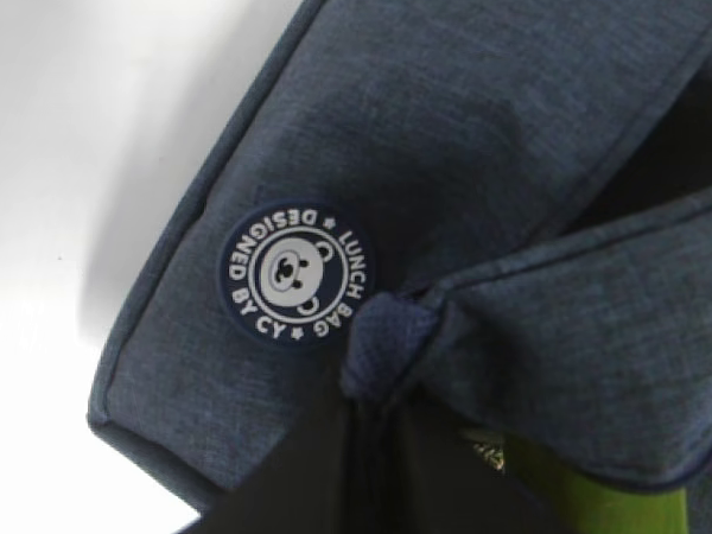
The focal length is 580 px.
- Need depth of the spot at pixel <14, 119> from the camera.
(a) 189 millimetres
(b) 349 millimetres
- a
- I'd like the distance from the camera to the spot at pixel <36, 334>.
(a) 100 millimetres
(b) 194 millimetres
- b
- What's the distance from my viewpoint to the spot at pixel <124, 287>?
(a) 112 millimetres
(b) 205 millimetres
- b
- Now find how far the spot at pixel <135, 13> is from the spot at pixel <36, 334>.
(a) 114 millimetres
(b) 245 millimetres
(c) 53 millimetres
(d) 25 millimetres
- a
- What depth does the camera see the spot at pixel <268, 526> at?
(a) 120 millimetres
(b) 66 millimetres
(c) 36 millimetres
- b
